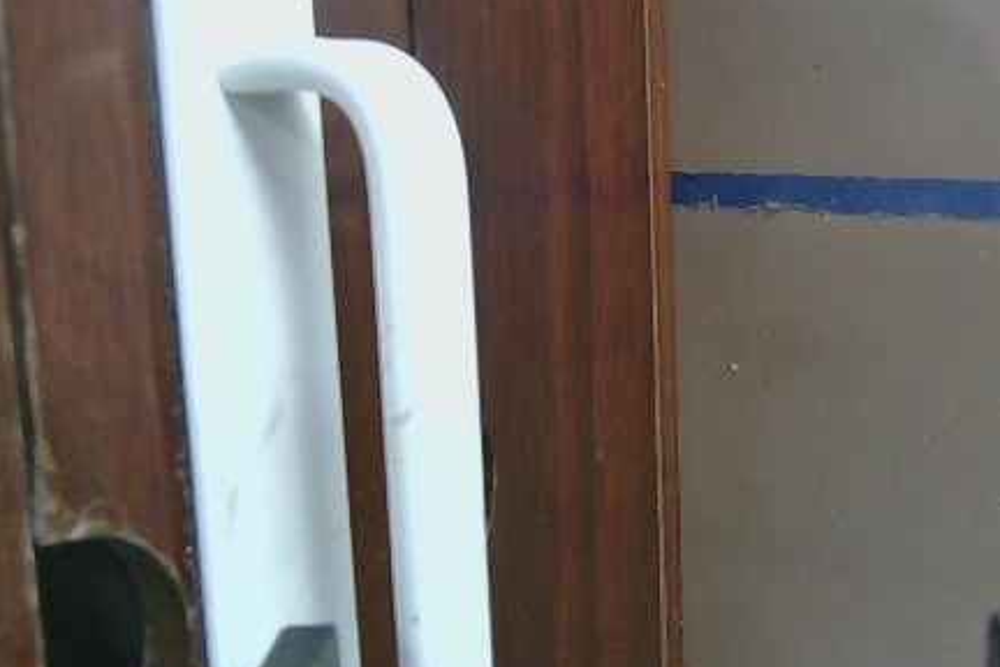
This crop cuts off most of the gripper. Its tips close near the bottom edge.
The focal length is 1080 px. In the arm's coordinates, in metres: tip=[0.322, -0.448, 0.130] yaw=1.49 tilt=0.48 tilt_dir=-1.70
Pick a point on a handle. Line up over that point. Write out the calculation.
Handle: at (244, 66)
Spot straight below the gripper: (869, 432)
Offset right in the image: about -0.042 m
Offset up in the image: about 0.085 m
Image right, in the arm's axes = (cos(yaw), sin(yaw)) = (cos(1.49), sin(1.49)) = (0.081, 0.997)
Image up, in the arm's axes = (-sin(yaw), cos(yaw)) = (-0.997, 0.081)
Move = offset right * image right + offset up * image up = -0.042 * (0.081, 0.997) + 0.085 * (-0.997, 0.081) = (-0.088, -0.035) m
Goal = tip + move = (0.322, -0.448) + (-0.088, -0.035) = (0.234, -0.483) m
Length of the move = sqrt((-0.088)^2 + (-0.035)^2) = 0.095 m
Lined up before moving (within 0.02 m)? 0.095 >= 0.02, so no
